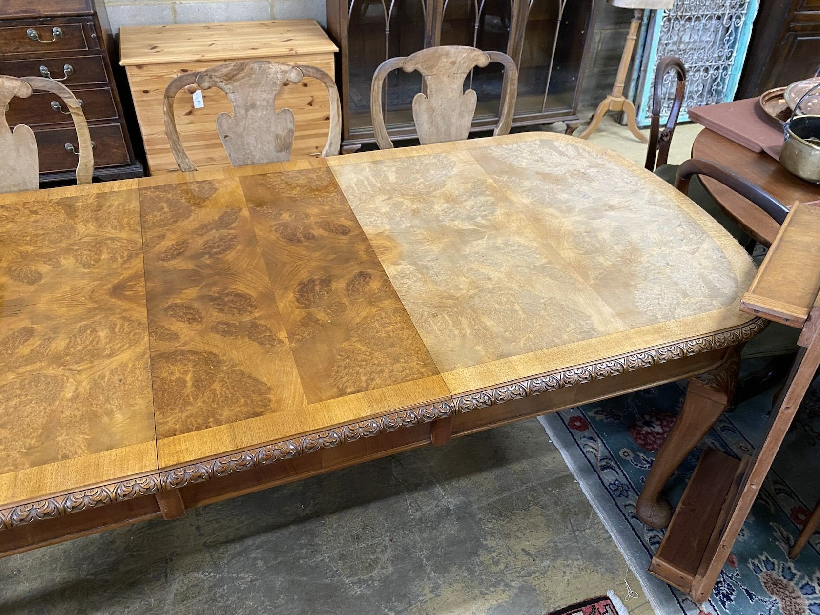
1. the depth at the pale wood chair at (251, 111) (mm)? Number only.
2234
